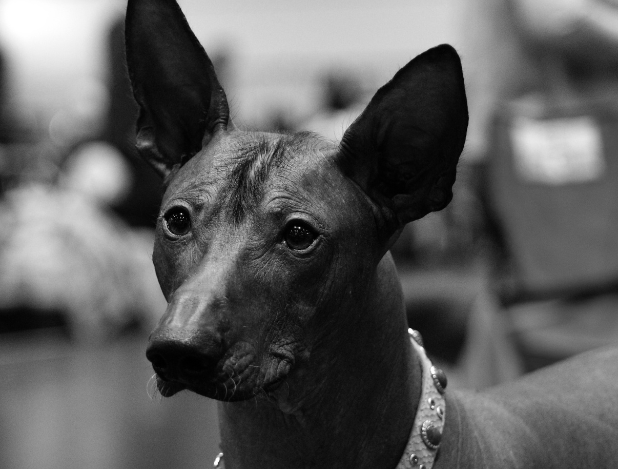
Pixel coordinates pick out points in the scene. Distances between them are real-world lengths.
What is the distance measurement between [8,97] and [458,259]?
3.57 metres

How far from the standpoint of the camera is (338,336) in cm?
108

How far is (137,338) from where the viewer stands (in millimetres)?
5453

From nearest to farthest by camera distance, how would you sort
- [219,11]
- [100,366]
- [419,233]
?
[100,366]
[419,233]
[219,11]

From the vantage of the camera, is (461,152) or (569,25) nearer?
(461,152)

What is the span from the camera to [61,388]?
13.5 feet

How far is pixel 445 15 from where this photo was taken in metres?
8.24

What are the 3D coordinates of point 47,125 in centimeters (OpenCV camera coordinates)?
(-227, -94, 731)

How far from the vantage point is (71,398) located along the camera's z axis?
12.8ft

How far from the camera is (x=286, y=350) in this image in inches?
39.2

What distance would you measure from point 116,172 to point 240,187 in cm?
477

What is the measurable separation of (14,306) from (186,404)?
154 cm

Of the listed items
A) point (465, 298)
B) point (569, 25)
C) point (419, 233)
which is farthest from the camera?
point (419, 233)

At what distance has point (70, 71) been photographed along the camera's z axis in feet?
25.9

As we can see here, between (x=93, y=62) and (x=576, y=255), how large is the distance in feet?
20.6

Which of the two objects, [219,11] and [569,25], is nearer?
[569,25]

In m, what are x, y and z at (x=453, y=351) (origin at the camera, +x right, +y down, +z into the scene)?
(0.50, 0.40, 2.92)

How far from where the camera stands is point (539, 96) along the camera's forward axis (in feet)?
8.55

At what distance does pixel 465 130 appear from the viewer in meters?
1.08

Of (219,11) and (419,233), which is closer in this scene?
(419,233)

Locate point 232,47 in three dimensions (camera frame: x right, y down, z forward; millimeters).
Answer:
(-671, -1642, 7429)

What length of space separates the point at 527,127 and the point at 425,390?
4.65ft

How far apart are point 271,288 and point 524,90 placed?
186cm
